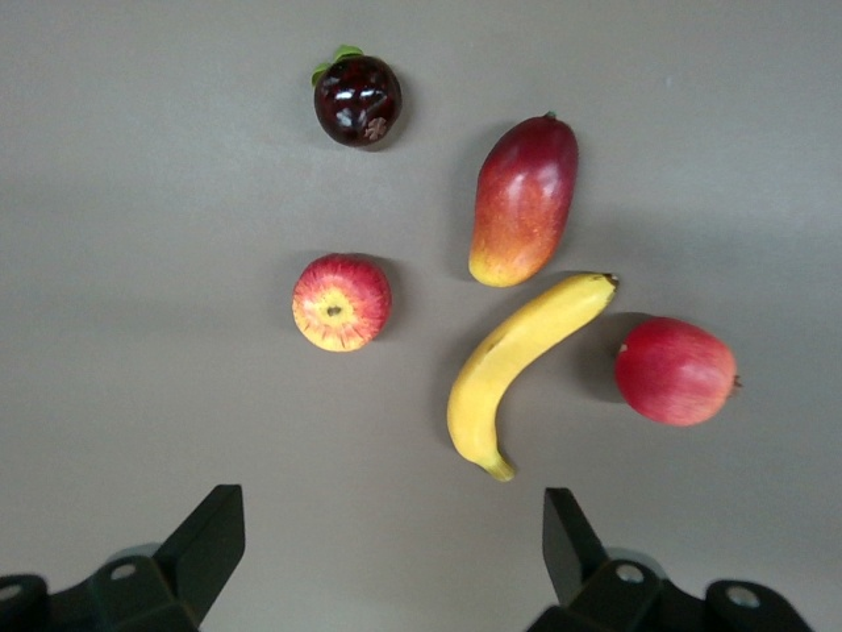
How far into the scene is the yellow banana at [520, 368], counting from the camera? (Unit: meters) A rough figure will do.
0.39 m, roughly.
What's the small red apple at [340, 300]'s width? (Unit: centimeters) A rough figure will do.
Looks like 7 cm.
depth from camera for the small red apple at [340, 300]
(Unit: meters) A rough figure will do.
It's 0.36 m away.
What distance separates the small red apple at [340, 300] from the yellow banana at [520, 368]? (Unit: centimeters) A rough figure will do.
I'd say 14 cm.
